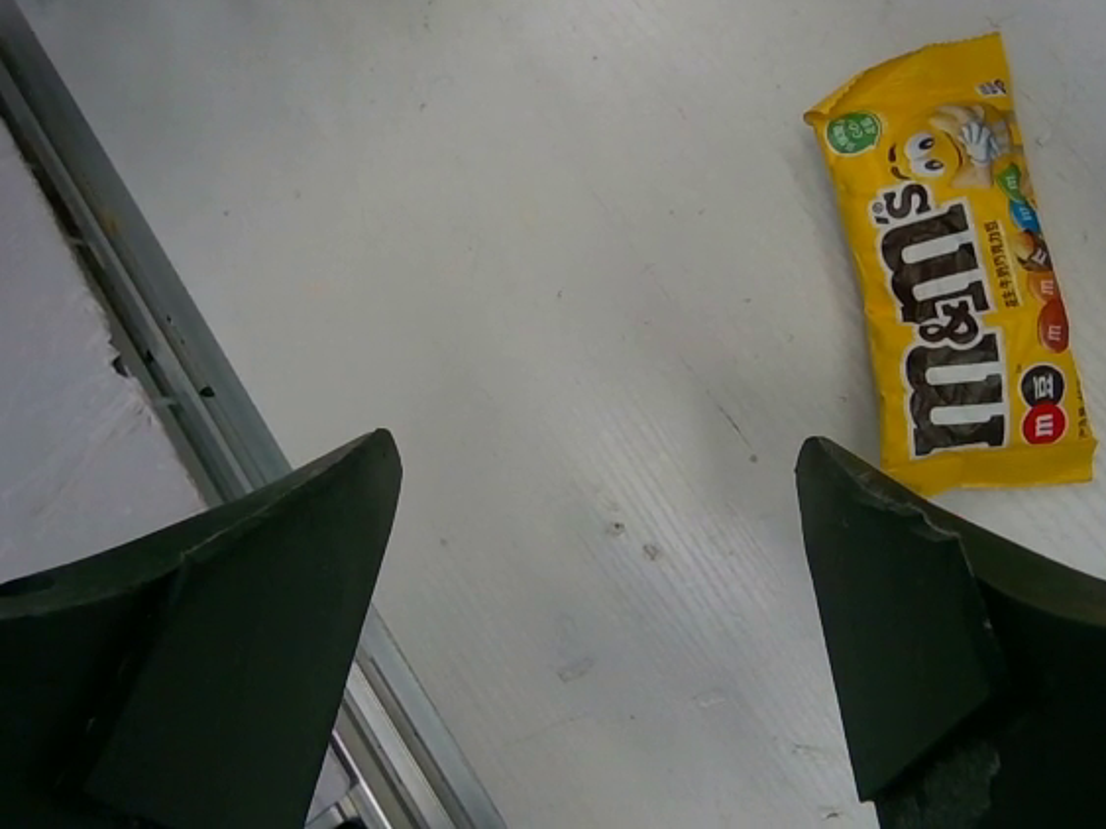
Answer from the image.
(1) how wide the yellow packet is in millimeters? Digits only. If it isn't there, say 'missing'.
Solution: 51
